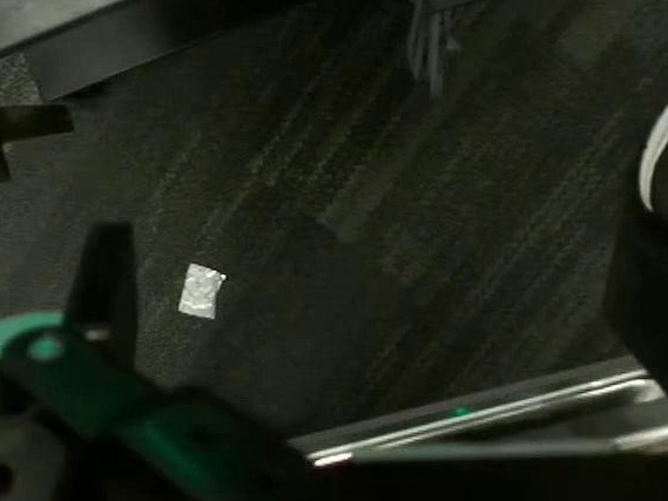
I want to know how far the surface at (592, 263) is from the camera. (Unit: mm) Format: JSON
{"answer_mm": 992}
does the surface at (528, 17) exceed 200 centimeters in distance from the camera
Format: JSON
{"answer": false}
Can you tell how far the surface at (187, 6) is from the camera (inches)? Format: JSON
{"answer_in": 37}
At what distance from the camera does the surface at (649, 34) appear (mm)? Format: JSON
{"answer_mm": 954}
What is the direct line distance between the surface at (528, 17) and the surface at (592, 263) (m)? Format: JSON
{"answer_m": 0.28}
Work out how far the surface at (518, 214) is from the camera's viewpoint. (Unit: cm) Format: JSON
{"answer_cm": 99}
